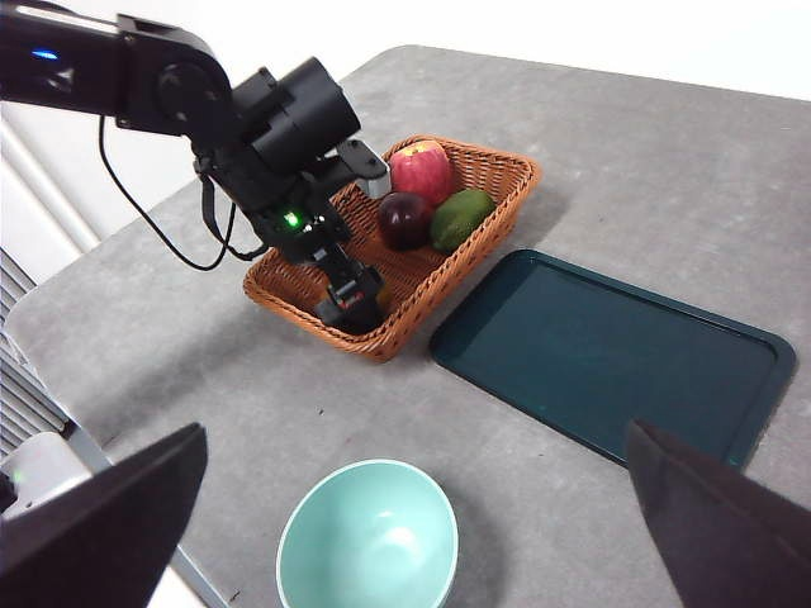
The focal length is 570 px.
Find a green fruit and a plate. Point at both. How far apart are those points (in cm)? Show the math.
Green fruit: at (459, 215), depth ≈ 56.5 cm
Plate: at (608, 355), depth ≈ 48.5 cm
Difference in the image plane ≈ 17.8 cm
Depth difference = 56.5 - 48.5 = 8.0 cm
Straight-line distance = sqrt(difference in the image plane^2 + depth difference^2) = sqrt(17.8^2 + 8.0^2) = 19.5 cm
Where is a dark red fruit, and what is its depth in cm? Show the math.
Location: (406, 218)
Edges: (403, 250), (407, 193)
Span in the image = sqrt((407 - 403)^2 + (250 - 193)^2) = 57 px
True span ≈ 6.0 cm
Distance = focal length * true span / span in the image = 570 * 6.0 / 57 = 60.0 cm
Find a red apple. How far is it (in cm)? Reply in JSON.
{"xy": [425, 165], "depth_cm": 61.6}
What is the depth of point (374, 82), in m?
0.945
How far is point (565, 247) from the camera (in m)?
0.588
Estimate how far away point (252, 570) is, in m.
0.431
